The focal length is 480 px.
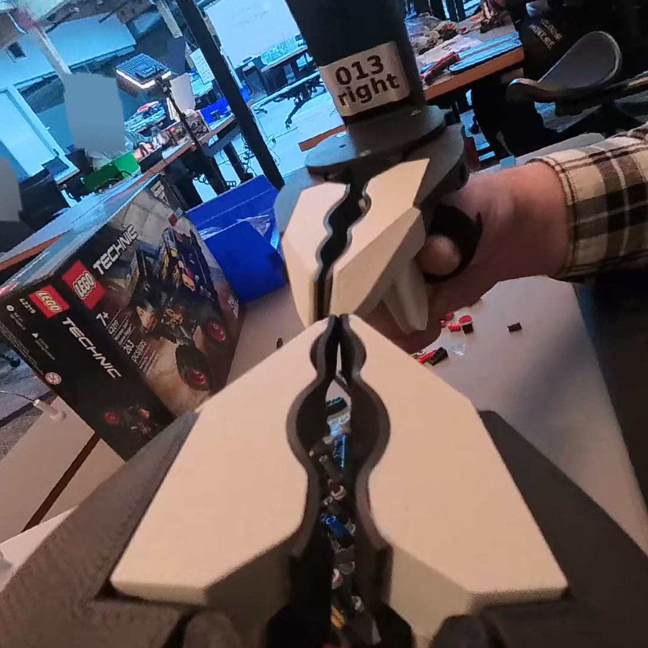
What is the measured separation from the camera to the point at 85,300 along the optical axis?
35.9cm

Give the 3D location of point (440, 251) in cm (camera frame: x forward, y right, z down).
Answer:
(22.0, 5.4, -3.1)

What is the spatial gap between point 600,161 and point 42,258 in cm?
41.5

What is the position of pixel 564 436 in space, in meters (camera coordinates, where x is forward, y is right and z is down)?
(0.276, 0.146, 0.069)

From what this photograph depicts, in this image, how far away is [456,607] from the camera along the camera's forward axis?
0.193ft

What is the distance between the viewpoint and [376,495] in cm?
7.4

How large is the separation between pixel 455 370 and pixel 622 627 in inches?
12.57

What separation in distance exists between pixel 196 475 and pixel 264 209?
2.448 ft

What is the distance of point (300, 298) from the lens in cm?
17.5

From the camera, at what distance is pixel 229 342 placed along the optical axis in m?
0.556

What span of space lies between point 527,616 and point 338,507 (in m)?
0.188

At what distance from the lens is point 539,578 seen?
0.199 feet

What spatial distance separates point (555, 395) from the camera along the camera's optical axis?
304 millimetres

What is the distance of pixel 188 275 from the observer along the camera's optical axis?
1.706 feet

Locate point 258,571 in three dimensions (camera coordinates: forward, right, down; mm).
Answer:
(64, -9, 35)

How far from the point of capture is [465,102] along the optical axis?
1.759 meters
